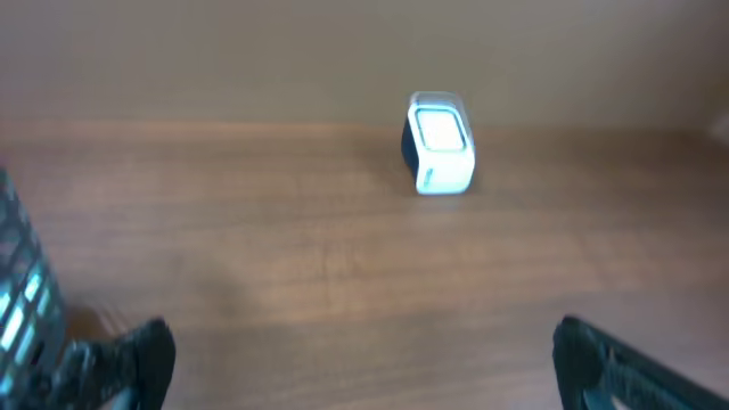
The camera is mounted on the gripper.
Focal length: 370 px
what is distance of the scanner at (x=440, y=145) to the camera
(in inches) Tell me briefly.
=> 21.1 inches from the camera.
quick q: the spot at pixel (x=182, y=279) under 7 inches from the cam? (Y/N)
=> N.
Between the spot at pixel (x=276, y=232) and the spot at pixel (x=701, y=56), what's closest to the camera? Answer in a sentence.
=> The nearer one is the spot at pixel (x=276, y=232).
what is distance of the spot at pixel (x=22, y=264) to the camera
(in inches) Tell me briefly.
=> 9.9 inches, roughly.
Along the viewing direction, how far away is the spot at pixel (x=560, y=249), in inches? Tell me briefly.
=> 20.0 inches or so.
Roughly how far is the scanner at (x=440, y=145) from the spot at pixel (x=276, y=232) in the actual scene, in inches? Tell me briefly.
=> approx 10.3 inches
